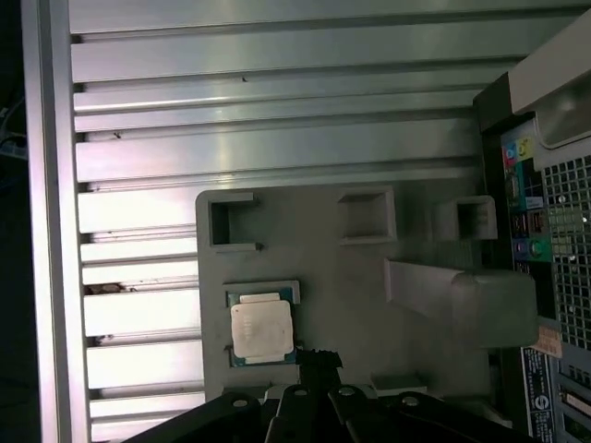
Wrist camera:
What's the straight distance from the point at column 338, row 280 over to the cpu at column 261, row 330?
68 mm.
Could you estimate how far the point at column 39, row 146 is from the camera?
281 mm.
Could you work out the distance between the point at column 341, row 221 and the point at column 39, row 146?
241 mm.
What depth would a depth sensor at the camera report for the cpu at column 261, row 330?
260 mm.
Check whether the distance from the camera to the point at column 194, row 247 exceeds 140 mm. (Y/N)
Y.
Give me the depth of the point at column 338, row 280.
278 mm.
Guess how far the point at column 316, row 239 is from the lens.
278 mm.
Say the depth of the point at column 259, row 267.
276 mm.
